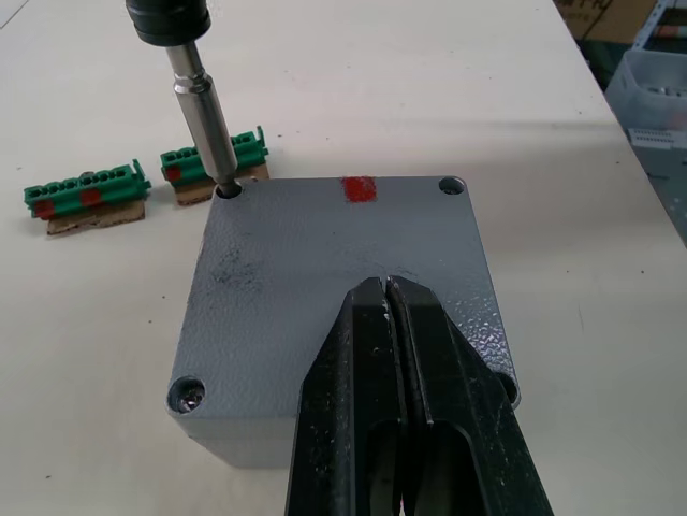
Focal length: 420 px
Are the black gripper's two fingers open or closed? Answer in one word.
Closed

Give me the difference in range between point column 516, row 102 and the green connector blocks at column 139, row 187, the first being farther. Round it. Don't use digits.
Five centimetres

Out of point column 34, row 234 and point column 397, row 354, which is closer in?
Point column 397, row 354

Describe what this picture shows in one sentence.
A screwdriver bit reaches into a corner hole of a grey box on a pale table, with a black gripper in the foreground and two green connector blocks nearby.

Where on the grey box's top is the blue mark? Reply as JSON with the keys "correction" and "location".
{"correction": "the mark is red, not blue", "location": "along the far edge of the top"}

